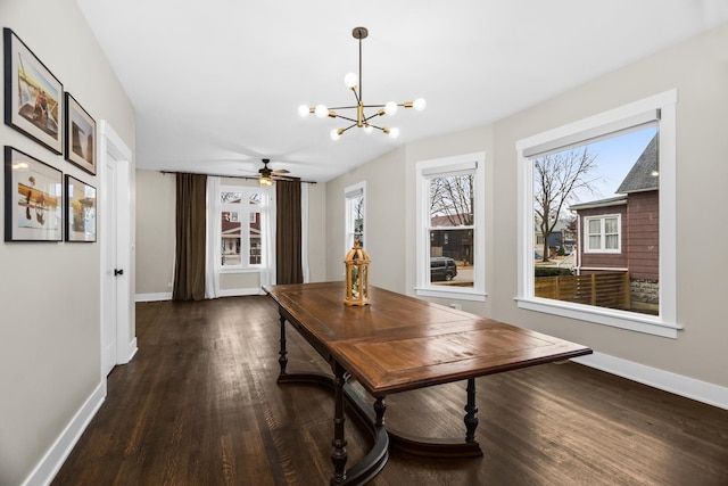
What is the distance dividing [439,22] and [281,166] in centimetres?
461

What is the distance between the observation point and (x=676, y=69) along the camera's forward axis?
2607mm

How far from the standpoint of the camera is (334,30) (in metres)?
2.35

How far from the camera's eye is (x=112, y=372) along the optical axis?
3111mm

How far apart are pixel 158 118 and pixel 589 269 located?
477 cm

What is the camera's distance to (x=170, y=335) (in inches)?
173

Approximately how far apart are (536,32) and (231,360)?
370cm

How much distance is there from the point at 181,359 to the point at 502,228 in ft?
12.0

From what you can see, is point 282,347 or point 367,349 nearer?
point 367,349

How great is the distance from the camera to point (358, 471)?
1.70m

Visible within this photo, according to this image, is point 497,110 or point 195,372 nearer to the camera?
point 195,372

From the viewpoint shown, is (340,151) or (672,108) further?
(340,151)

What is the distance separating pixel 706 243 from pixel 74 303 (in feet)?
13.4

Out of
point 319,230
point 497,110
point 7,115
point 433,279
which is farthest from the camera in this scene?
point 319,230

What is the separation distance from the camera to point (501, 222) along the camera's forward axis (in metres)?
4.09

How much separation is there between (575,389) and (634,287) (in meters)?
1.04

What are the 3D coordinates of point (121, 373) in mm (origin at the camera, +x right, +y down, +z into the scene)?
(-2100, 1131, 3096)

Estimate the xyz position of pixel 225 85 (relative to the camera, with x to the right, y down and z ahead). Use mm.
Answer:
(-1228, -1395, 3182)

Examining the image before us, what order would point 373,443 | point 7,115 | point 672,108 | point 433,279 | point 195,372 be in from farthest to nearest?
1. point 433,279
2. point 195,372
3. point 672,108
4. point 373,443
5. point 7,115

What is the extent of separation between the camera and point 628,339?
9.62 feet

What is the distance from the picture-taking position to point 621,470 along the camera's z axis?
1.78 meters

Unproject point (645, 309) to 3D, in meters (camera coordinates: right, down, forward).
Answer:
(2.31, 0.54, 2.94)

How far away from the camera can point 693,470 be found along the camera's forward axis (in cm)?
179
